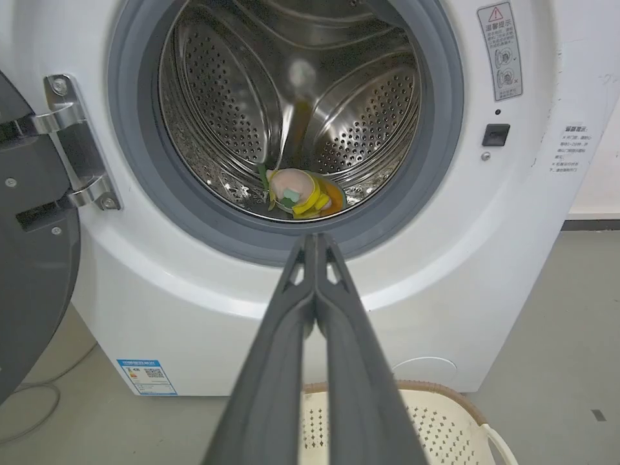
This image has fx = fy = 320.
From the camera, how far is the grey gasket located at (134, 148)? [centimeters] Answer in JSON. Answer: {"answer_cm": 32.5}
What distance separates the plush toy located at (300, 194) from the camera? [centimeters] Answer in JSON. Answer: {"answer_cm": 54.9}
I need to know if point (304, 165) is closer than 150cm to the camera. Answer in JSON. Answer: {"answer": true}
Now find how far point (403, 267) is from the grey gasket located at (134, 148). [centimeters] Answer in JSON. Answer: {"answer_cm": 34.0}
